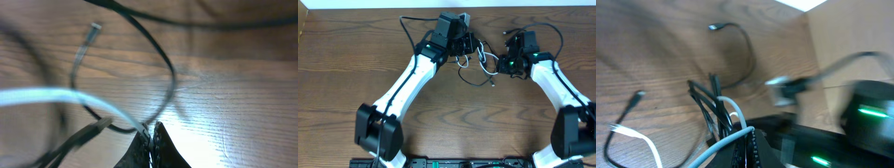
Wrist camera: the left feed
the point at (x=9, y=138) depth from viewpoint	0.333 m
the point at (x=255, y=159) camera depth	0.151 m
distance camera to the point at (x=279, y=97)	0.136 m
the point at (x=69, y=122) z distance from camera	0.250 m
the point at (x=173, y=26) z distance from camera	0.164 m
